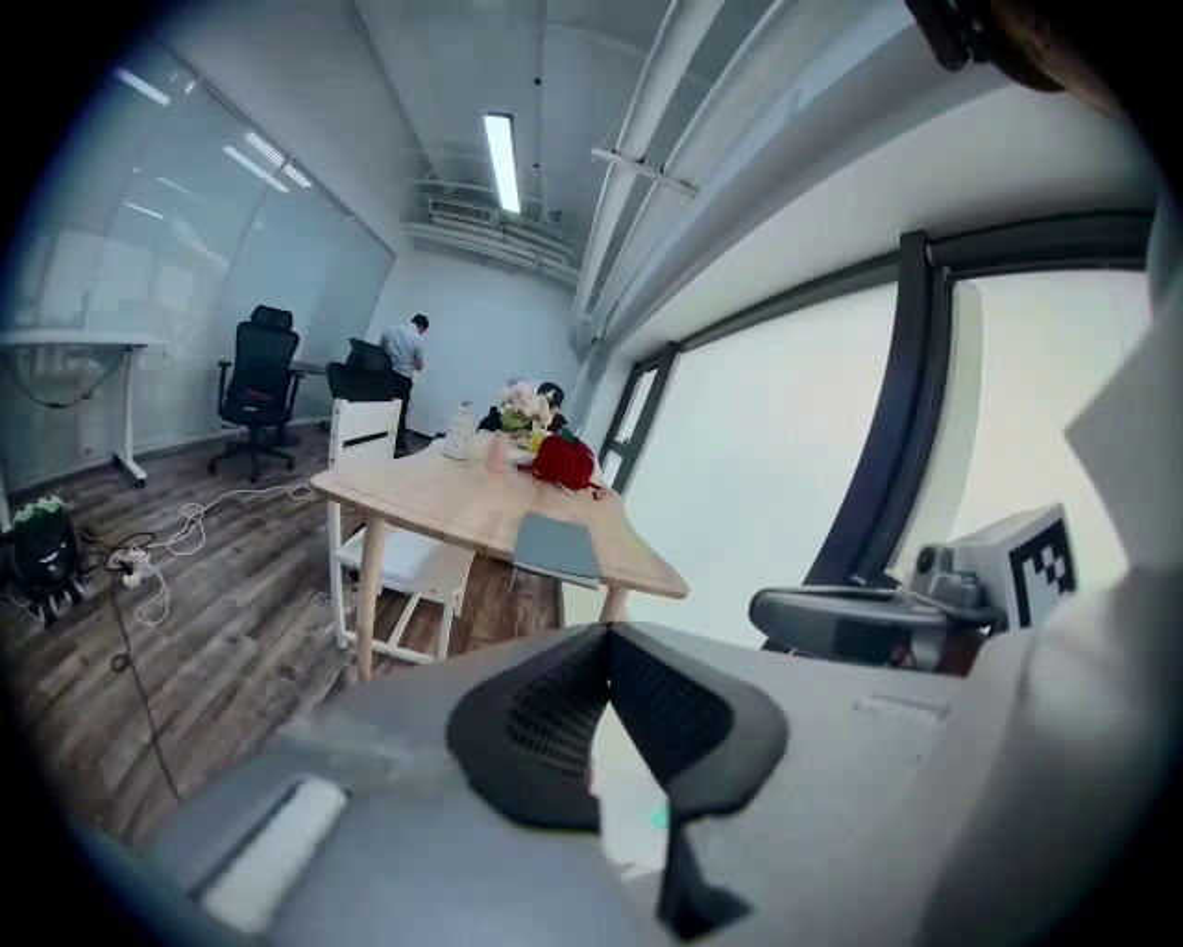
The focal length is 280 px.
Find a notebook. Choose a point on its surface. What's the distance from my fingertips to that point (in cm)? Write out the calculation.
Where the fingertips would meet: at (614, 606), depth ≈ 11.0 cm
Notebook: at (557, 546), depth ≈ 50.2 cm
Forward = object depth − fingertip depth = 50.2 − 11.0 = 39.2 cm
Right of the fingertips ≈ -7.7 cm
Down from the fingertips ≈ 7.3 cm
Distance = √(forward² + right² + down²) = √(39.2² + (-7.7)² + 7.3²) = 40.6 cm
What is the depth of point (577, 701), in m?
0.081
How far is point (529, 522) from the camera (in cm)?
56.3
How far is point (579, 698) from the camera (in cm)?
8.3
